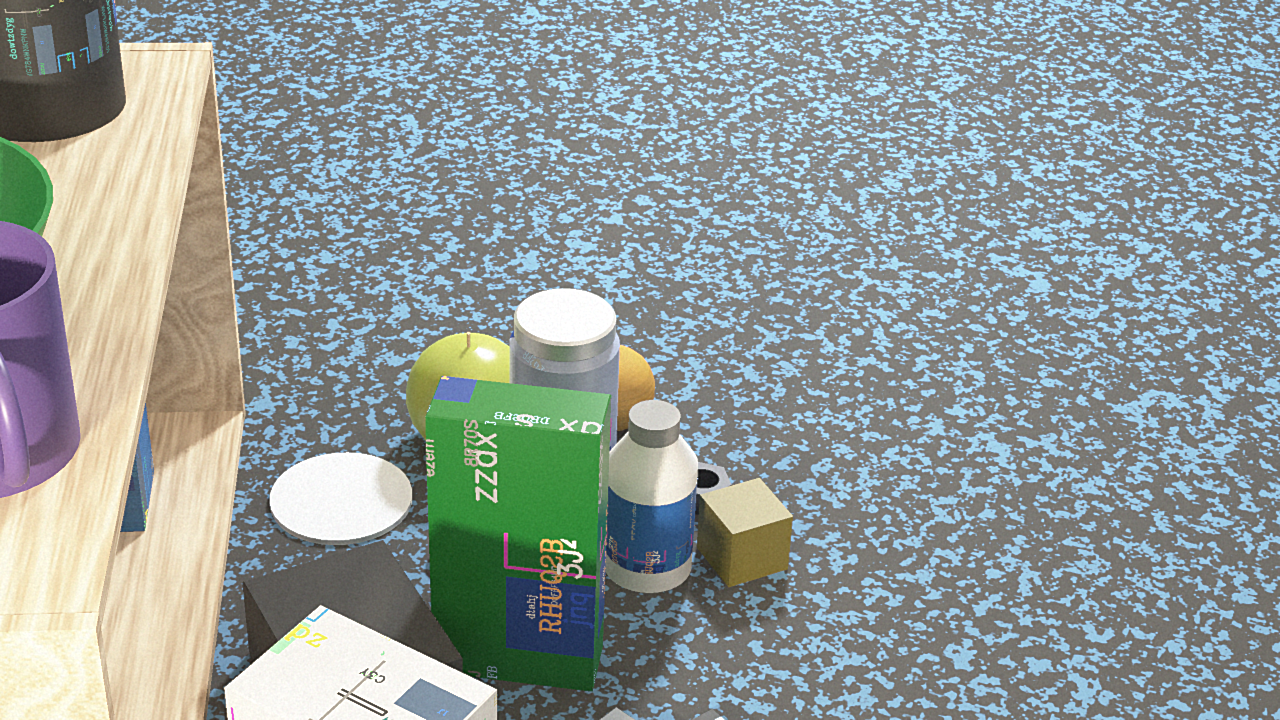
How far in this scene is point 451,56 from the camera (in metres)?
1.823

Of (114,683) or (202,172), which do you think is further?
(202,172)

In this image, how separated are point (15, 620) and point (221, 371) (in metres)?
0.552

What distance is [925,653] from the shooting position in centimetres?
119.8

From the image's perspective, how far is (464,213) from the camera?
159.7 cm

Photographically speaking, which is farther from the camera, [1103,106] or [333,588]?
[1103,106]

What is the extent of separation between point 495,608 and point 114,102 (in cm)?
35.0

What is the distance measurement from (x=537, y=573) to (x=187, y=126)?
31.3 centimetres

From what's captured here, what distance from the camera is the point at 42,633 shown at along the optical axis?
2.592 feet

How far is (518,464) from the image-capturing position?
1.077 meters

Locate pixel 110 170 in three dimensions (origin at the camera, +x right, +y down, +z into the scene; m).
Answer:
(-0.281, -0.101, 1.086)

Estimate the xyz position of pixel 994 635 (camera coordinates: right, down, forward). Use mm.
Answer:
(210, 163, 1213)

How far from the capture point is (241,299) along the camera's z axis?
1.485m

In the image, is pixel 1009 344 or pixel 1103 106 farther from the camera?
pixel 1103 106

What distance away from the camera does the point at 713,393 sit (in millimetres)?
1408

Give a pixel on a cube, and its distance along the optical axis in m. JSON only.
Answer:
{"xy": [744, 532], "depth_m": 1.221}

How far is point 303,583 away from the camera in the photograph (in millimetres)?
1148

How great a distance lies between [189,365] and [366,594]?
26.8cm

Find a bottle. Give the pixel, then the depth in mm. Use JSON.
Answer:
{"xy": [651, 501], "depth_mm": 1194}
